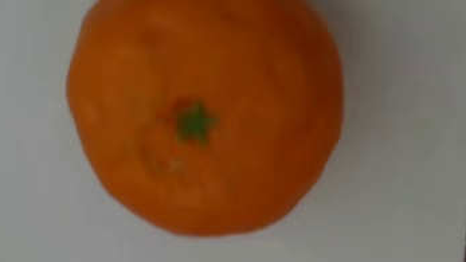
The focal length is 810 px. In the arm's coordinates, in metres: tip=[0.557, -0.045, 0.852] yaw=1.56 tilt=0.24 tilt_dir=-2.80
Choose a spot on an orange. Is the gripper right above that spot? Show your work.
Orange: pixel (204, 88)
Where the gripper would land: (197, 99)
Gap right in the image ~ 0.002 m
Gap up in the image ~ 0.002 m
Image right, in the arm's axes = (cos(yaw), sin(yaw)) = (cos(1.56), sin(1.56)) = (0.011, 1.000)
Image up, in the arm's axes = (-sin(yaw), cos(yaw)) = (-1.000, 0.011)
Move = gap right * image right + gap up * image up = 0.002 * (0.011, 1.000) + 0.002 * (-1.000, 0.011) = (-0.002, 0.002) m
Target = tip + move = (0.557, -0.045) + (-0.002, 0.002) = (0.555, -0.043) m
Distance to move = sqrt((-0.002)**2 + 0.002**2) = 0.003 m
Lined up (within 0.02 m)? 0.003 < 0.02, so yes
